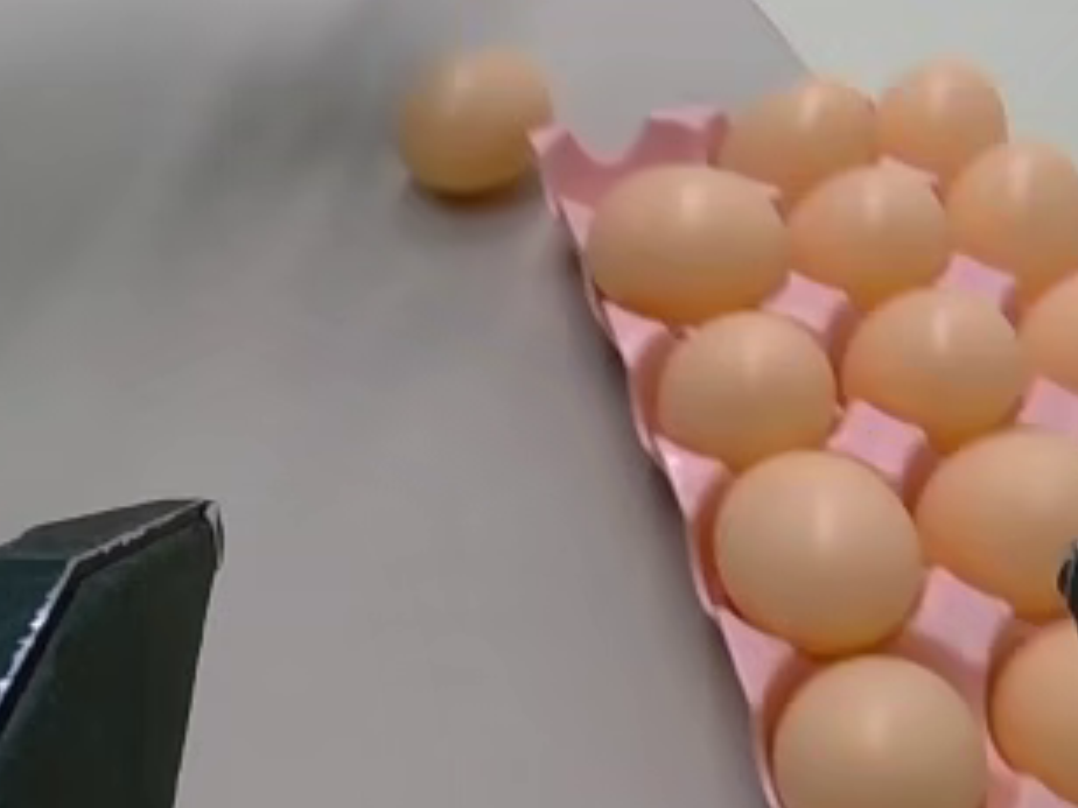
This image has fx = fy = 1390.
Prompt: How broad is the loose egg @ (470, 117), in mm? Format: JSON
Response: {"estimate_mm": 41}

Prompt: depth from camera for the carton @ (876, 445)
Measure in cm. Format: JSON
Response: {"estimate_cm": 29.8}

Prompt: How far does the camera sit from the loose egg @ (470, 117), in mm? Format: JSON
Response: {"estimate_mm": 382}

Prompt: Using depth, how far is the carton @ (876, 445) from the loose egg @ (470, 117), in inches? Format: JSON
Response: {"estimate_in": 6.1}

